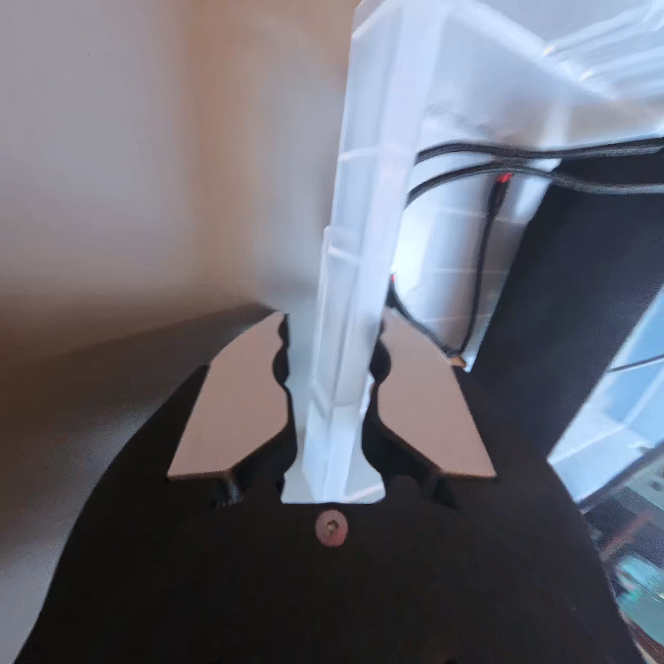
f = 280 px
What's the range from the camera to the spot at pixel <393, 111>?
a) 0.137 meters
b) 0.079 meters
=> b)
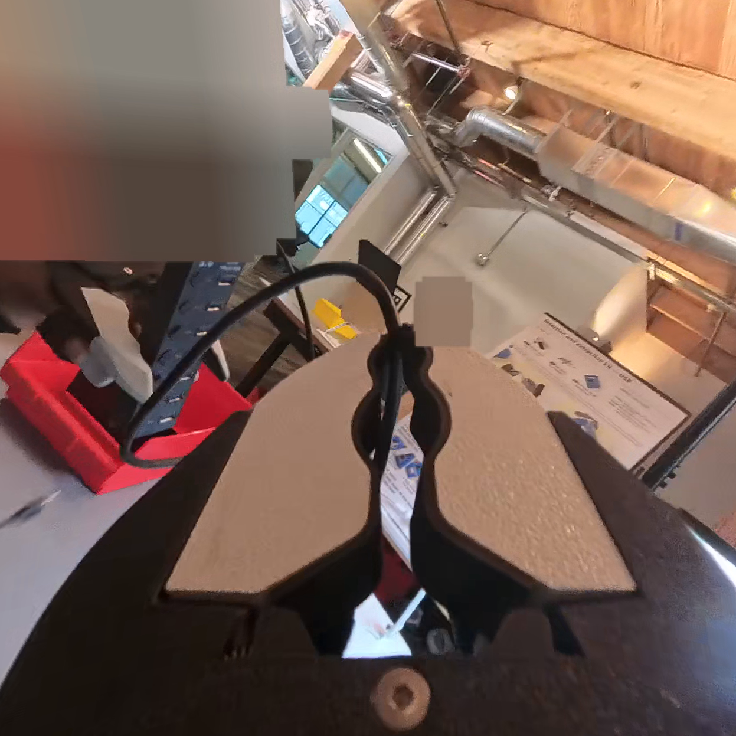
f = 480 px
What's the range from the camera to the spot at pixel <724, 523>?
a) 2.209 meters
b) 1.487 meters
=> a)
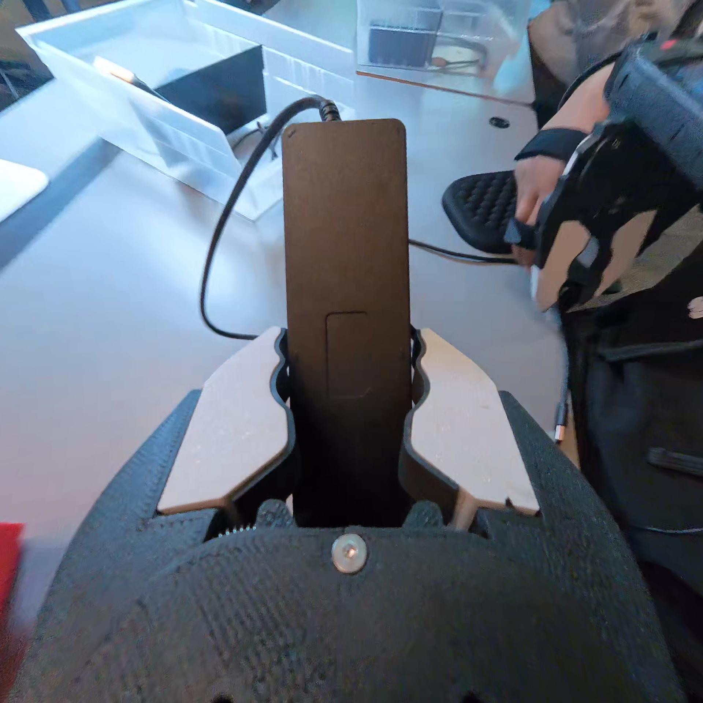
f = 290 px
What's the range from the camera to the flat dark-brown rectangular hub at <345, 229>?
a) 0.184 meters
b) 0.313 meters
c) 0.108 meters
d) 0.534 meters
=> c)
